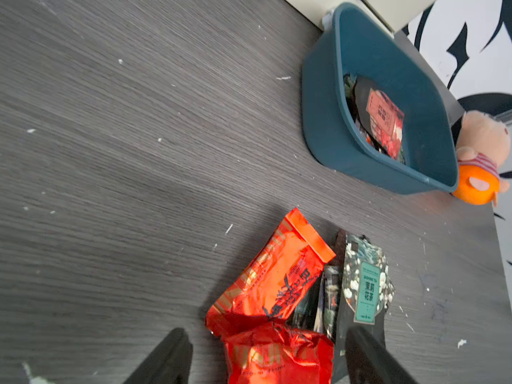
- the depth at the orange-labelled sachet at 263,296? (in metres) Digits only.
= 0.177
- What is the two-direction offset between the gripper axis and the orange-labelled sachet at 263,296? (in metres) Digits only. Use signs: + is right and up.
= [0.001, -0.046]
